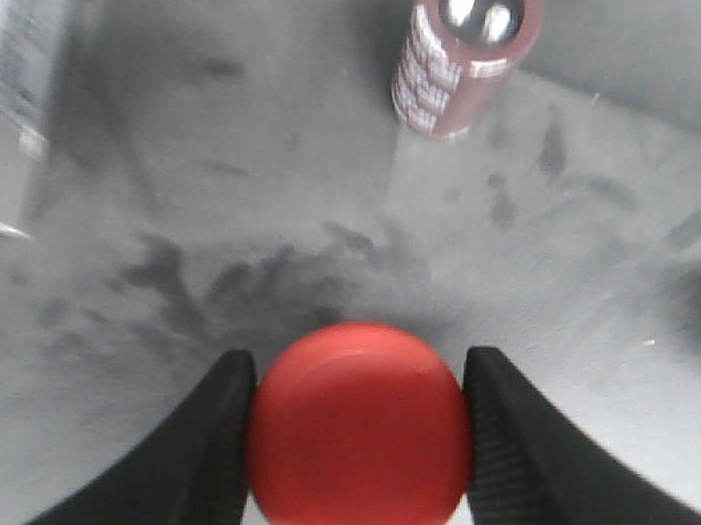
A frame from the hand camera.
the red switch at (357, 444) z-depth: 93 mm.
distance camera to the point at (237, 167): 218 mm.
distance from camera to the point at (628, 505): 71 mm.
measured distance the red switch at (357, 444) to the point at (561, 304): 141 mm.
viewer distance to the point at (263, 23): 228 mm.
